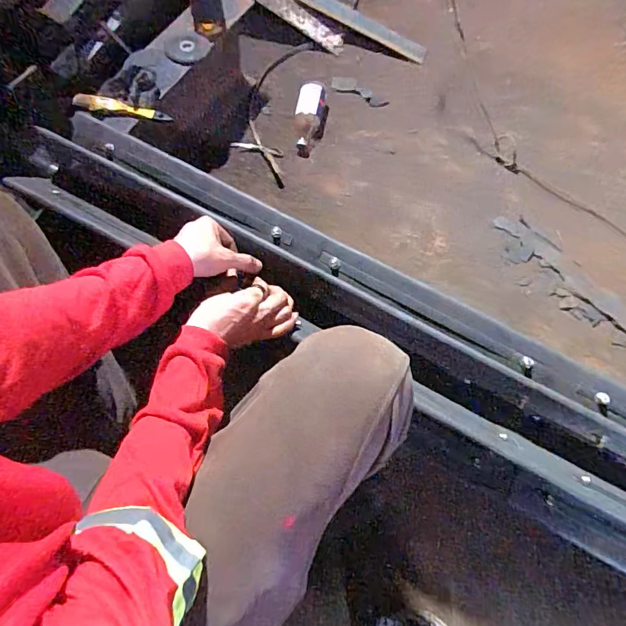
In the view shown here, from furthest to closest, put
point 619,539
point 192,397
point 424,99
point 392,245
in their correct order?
point 424,99 → point 392,245 → point 619,539 → point 192,397

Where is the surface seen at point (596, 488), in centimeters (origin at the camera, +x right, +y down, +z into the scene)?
(33.1, 20.5, 51.4)

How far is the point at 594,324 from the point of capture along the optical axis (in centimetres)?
89.6

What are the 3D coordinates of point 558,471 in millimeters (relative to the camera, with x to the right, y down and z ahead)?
(291, 188, 520)

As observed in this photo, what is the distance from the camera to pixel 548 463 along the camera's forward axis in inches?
20.76

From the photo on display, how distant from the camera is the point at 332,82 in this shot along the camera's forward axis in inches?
41.22

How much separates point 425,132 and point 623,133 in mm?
486

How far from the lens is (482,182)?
99.2cm

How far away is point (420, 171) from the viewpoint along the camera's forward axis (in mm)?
1009

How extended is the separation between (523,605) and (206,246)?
745 mm

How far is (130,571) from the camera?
0.296 metres

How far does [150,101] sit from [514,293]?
0.797m

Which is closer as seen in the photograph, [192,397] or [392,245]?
[192,397]

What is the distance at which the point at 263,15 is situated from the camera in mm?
1026

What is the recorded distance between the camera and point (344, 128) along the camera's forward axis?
103.1 centimetres

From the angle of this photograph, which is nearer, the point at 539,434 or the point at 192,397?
the point at 192,397

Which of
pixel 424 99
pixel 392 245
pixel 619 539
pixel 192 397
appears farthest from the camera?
pixel 424 99

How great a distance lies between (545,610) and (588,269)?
0.647 meters

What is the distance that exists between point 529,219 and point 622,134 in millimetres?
368

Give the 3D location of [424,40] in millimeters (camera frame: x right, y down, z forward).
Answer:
(290, -707, 1123)

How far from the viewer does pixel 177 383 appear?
452mm

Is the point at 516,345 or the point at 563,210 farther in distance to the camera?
the point at 563,210

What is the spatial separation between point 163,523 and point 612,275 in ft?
3.238
